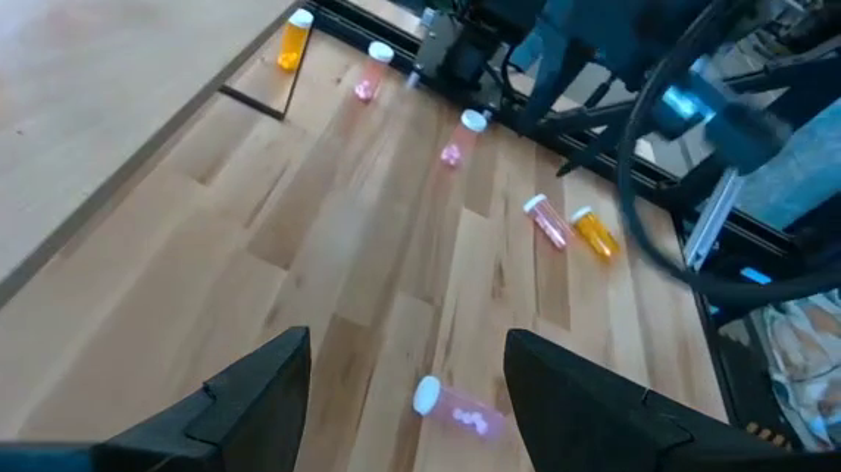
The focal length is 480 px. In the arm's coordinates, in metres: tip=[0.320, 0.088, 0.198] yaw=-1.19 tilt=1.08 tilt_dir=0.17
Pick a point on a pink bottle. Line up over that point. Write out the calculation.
Pink bottle: at (440, 403)
Spot straight below the gripper: below the picture
Gap right in the picture ≈ 0.120 m
Gap up in the picture ≈ 0.093 m
Picture right, in the arm's axes = (cos(yaw), sin(yaw)) = (cos(-1.19), sin(-1.19)) = (0.372, -0.928)
Picture up, in the arm's axes = (-sin(yaw), cos(yaw)) = (0.928, 0.372)
Move = gap right × picture right + gap up × picture up = 0.120 × (0.372, -0.928) + 0.093 × (0.928, 0.372) = (0.131, -0.077) m
Target = tip + move = (0.320, 0.088) + (0.131, -0.077) = (0.451, 0.011) m
Length of the move = √(0.131² + (-0.077)²) = 0.152 m
Already lined up (within 0.02 m)? 0.152 ≥ 0.02, so no
